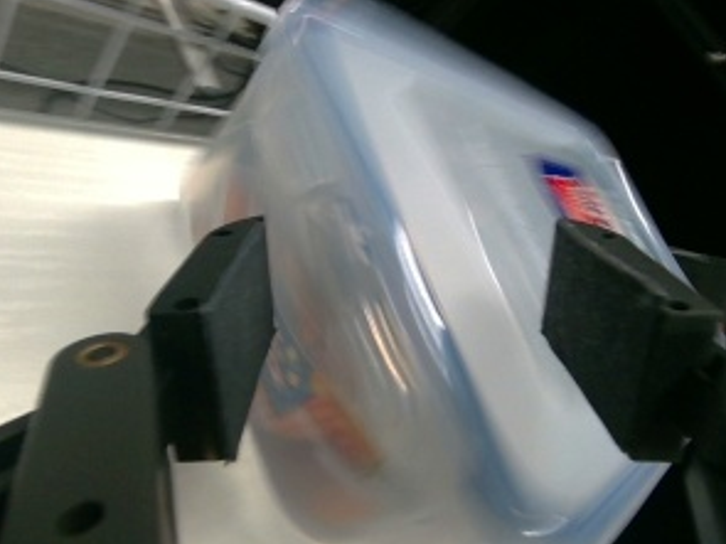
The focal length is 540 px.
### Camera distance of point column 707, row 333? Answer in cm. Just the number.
7.4

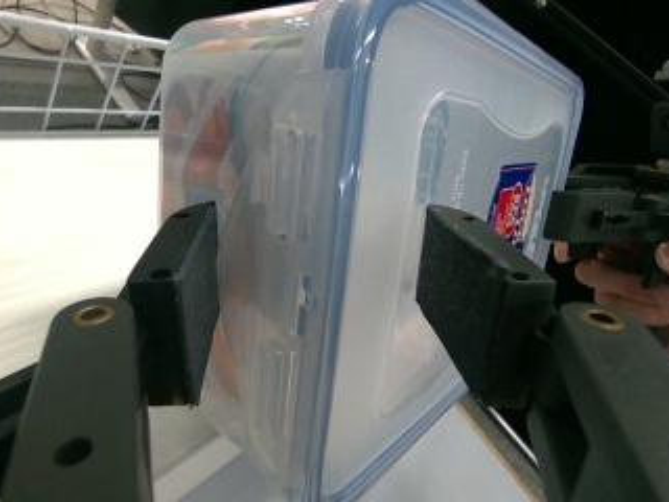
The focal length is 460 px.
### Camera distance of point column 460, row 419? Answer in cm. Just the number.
55.4

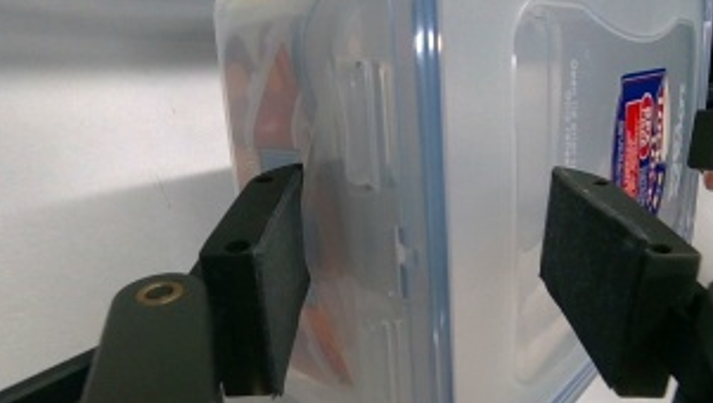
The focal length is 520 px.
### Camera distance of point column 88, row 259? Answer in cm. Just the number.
13.9

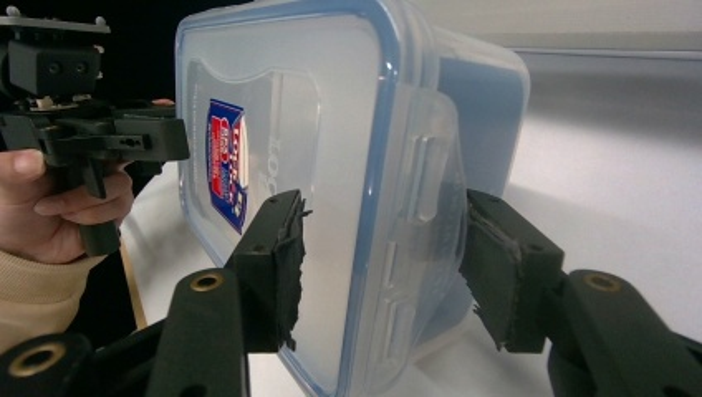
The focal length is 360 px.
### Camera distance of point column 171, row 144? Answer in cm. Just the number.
21.0

